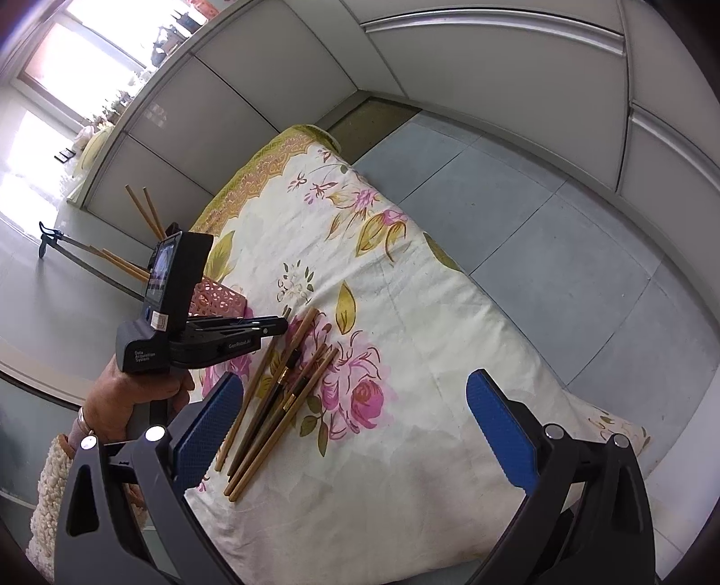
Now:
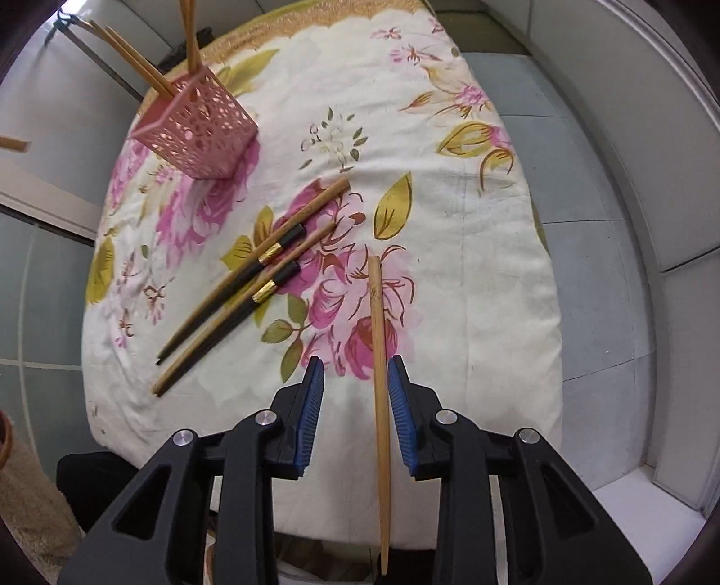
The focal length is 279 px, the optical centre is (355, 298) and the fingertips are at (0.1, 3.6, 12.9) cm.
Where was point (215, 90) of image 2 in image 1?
[204, 282]
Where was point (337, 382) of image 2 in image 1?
[357, 439]
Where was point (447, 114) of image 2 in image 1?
[353, 224]
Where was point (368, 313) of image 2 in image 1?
[357, 383]
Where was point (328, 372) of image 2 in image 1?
[348, 435]
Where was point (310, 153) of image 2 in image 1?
[285, 301]
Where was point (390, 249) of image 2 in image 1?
[353, 336]
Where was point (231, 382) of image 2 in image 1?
[290, 477]
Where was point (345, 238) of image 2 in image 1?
[325, 344]
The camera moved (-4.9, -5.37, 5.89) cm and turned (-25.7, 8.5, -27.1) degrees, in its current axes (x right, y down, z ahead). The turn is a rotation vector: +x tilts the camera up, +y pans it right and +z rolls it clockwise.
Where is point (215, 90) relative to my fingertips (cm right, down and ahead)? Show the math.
In image 1: (204, 282)
Lens distortion: too large to triangulate
Depth ≈ 16.6 cm
Right of the camera ≈ -12.1 cm
Down from the camera ≈ -17.9 cm
From the fingertips = (right, down, depth) − fingertips = (-12.1, -17.9, 16.6) − (0.1, 3.6, 12.9) = (-12.2, -21.5, 3.7) cm
Between the fingers? no
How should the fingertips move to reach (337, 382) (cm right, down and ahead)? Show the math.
In image 1: (357, 439)
Lens distortion: too large to triangulate
Depth ≈ 17.0 cm
Right of the camera ≈ -1.1 cm
Down from the camera ≈ 5.4 cm
From the fingertips = (right, down, depth) − fingertips = (-1.1, 5.4, 17.0) − (0.1, 3.6, 12.9) = (-1.2, 1.8, 4.1) cm
Between the fingers? no
